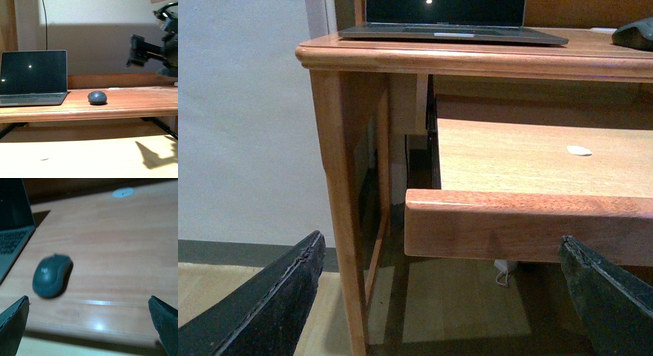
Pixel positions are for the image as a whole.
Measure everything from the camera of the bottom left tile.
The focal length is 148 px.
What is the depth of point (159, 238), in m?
0.29
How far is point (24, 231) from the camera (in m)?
0.41
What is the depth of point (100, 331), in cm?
20.0
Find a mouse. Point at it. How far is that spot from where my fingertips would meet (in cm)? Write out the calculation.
Where the fingertips would meet: at (87, 302), depth: about 10.0 cm
Mouse: at (51, 275), depth: about 23.7 cm
Ahead = object depth - fingertip depth = 23.7 - 10.0 = 13.7 cm
Right of the fingertips: about -4.7 cm
Down from the fingertips: about -1.1 cm
Total distance = sqrt(ahead^2 + right^2 + down^2) = sqrt(13.7^2 + (-4.7)^2 + (-1.1)^2) = 14.5 cm
